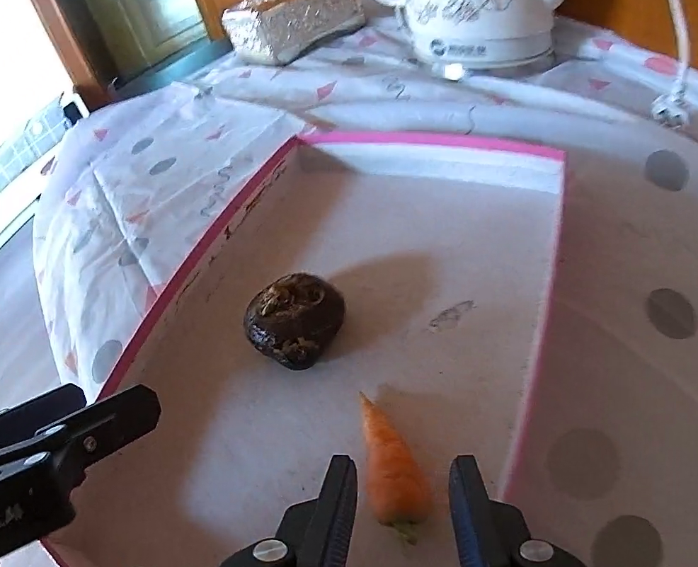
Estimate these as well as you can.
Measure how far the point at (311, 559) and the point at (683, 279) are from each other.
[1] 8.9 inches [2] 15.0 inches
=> 1
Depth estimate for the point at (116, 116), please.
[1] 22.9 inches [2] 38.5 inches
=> 1
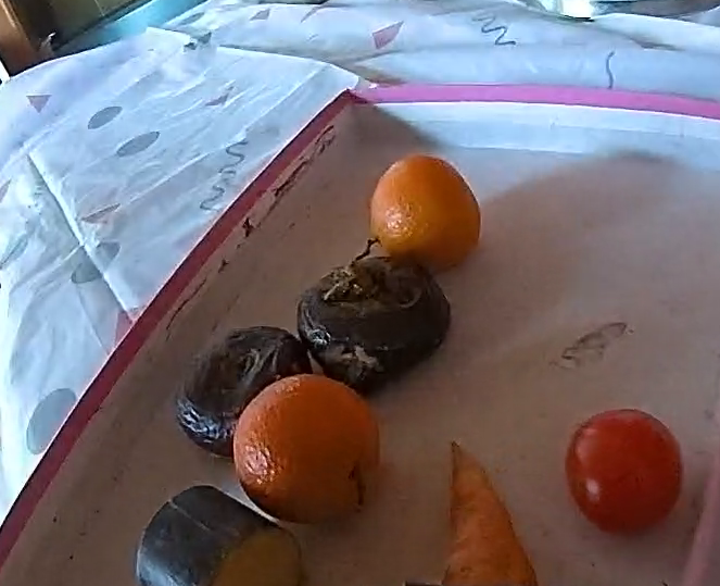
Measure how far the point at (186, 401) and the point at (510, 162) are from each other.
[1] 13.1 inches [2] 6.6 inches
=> 2
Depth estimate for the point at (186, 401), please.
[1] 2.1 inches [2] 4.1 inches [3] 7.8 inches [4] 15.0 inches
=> 3
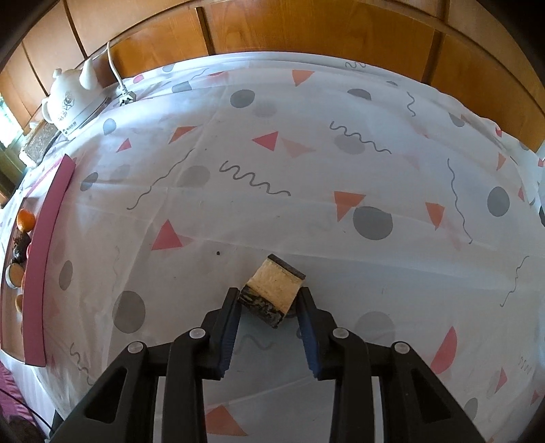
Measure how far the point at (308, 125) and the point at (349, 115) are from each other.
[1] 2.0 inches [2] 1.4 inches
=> 1
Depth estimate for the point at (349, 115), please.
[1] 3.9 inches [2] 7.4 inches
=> 2
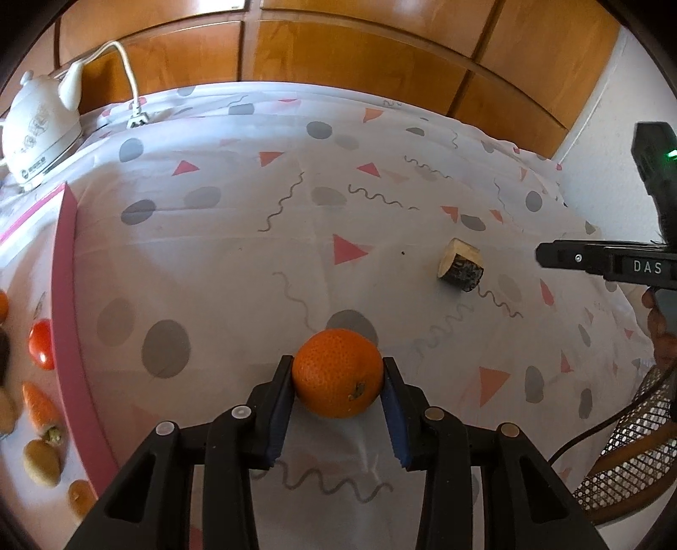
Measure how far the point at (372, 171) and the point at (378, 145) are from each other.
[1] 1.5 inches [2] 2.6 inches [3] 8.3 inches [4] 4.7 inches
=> 2
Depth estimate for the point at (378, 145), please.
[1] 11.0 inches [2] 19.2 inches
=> 1
